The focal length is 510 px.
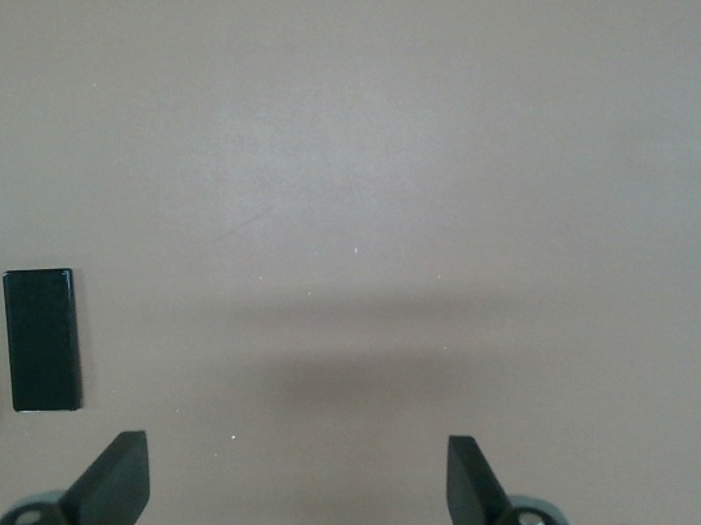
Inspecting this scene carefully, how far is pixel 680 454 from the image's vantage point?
58.5 cm

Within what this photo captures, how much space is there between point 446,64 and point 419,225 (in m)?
0.173

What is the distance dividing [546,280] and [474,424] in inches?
7.10

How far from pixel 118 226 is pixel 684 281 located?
627 millimetres

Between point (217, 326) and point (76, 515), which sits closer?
point (76, 515)

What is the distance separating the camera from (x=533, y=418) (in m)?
0.576

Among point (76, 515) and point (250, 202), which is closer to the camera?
point (76, 515)

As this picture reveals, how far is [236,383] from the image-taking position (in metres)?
0.561

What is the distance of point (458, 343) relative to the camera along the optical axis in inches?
22.31

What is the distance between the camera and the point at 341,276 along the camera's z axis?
21.92 inches

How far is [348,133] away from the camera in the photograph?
545 mm

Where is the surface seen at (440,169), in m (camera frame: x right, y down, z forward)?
(0.097, -0.100, 0.552)

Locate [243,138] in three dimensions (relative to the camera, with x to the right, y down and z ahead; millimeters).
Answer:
(-115, -133, 542)

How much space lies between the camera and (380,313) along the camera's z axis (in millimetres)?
561

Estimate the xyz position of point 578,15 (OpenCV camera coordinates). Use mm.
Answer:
(243, -265, 545)

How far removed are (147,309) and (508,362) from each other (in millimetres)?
404

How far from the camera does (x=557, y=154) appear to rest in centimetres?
55.5

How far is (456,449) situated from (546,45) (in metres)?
0.525

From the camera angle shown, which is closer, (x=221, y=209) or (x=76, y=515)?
(x=76, y=515)

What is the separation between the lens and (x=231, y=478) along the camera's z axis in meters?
0.569

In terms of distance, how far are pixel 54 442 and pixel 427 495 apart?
425mm
